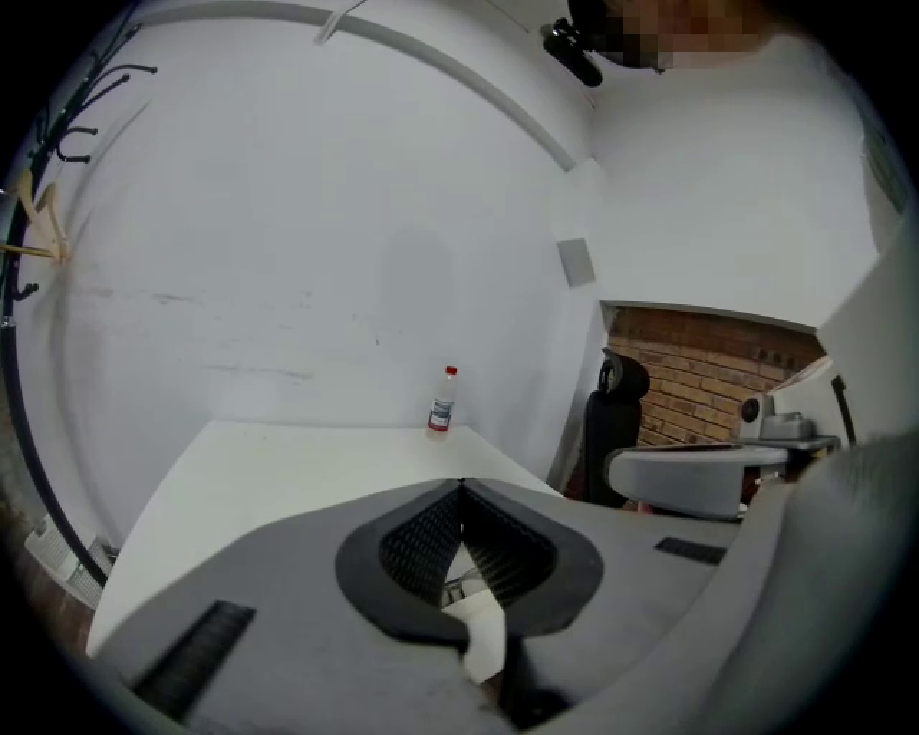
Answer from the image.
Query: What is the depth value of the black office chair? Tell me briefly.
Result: Maybe 0.626 m.
